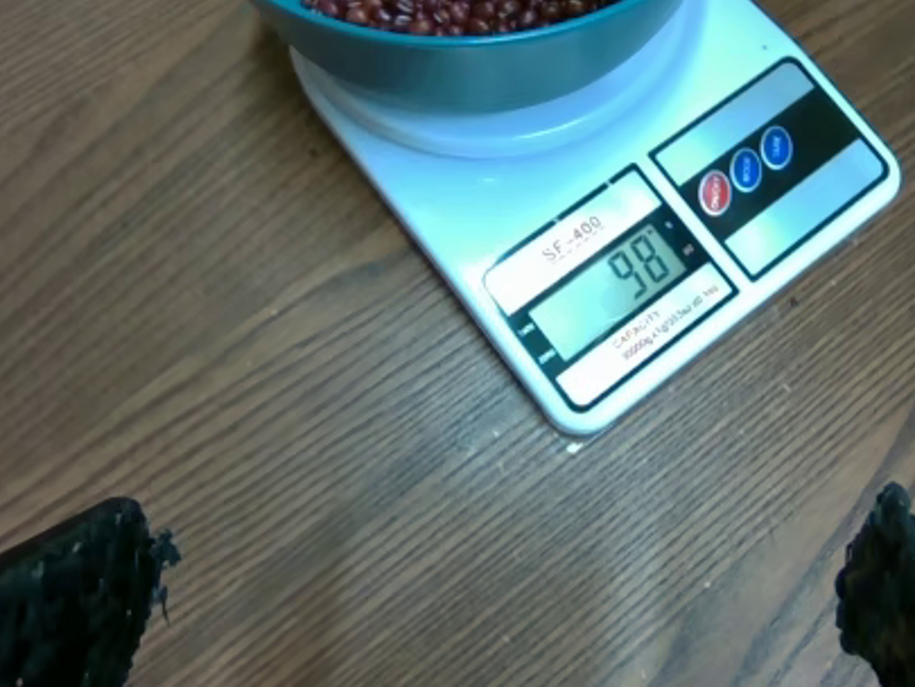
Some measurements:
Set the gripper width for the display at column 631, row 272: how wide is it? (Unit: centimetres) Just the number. 2.0
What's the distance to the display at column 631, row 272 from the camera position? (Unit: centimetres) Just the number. 23.9
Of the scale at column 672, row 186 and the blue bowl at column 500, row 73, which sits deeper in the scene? scale
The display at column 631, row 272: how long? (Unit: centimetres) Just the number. 5.0
